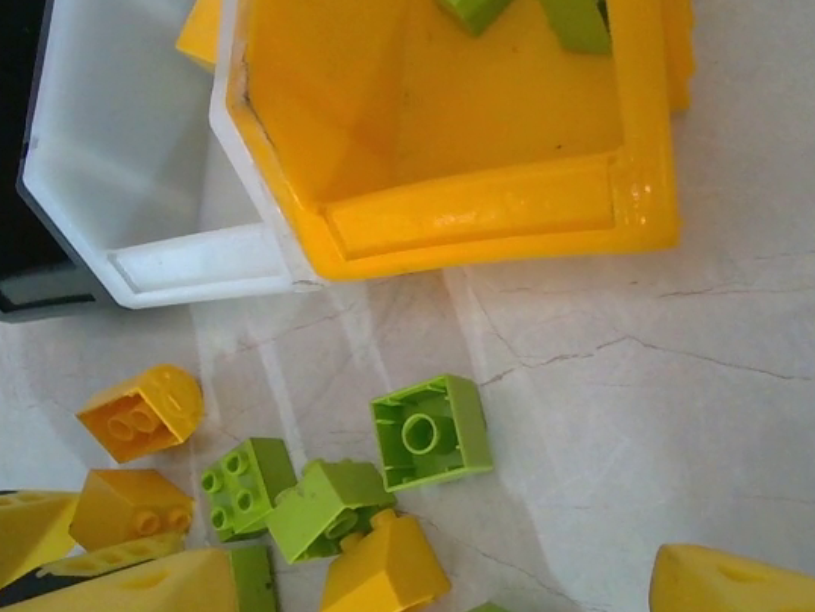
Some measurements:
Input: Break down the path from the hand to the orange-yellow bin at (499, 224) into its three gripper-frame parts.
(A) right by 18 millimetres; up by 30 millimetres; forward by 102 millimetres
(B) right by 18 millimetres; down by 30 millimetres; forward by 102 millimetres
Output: A
